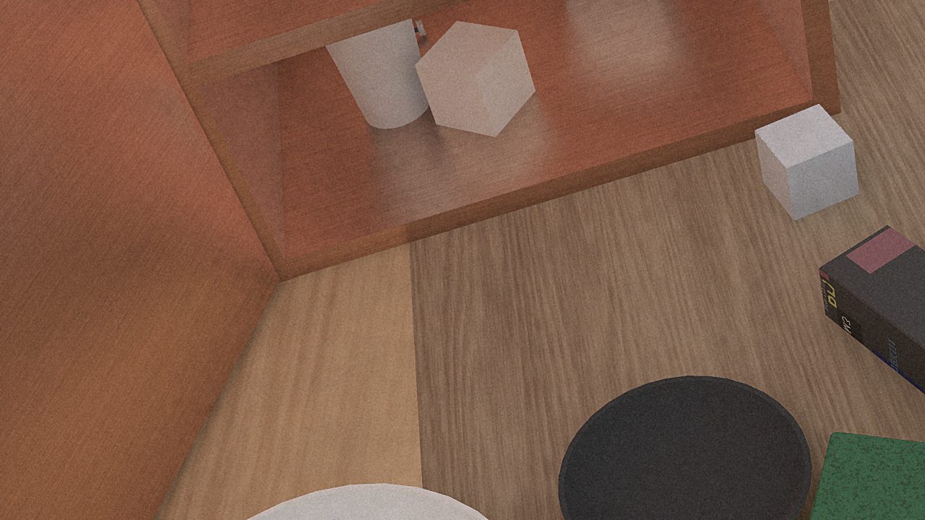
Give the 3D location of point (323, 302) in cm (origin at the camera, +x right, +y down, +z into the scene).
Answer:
(-8.6, 2.6, 84.2)

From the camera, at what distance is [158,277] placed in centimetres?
74.6

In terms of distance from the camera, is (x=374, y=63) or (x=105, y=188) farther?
(x=374, y=63)

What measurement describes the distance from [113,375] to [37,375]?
0.059m

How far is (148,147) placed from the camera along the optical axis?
2.414ft

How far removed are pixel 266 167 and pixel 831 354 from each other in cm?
38.2

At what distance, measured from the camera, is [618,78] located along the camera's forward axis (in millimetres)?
897

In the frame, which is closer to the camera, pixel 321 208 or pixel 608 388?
pixel 608 388

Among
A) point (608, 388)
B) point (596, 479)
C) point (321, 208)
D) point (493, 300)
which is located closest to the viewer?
point (596, 479)

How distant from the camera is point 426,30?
100.5 centimetres

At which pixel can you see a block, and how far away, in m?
(807, 162), 0.753 m

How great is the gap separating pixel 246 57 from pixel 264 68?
0.219 m

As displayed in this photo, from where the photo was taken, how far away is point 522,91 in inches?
35.42

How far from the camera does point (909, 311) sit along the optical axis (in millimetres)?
659

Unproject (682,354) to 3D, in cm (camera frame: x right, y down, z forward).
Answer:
(11.8, 5.1, 72.9)

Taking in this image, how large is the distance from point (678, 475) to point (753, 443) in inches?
1.55

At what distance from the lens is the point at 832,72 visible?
81.4 centimetres

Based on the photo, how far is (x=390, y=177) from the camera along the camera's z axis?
88.8 centimetres
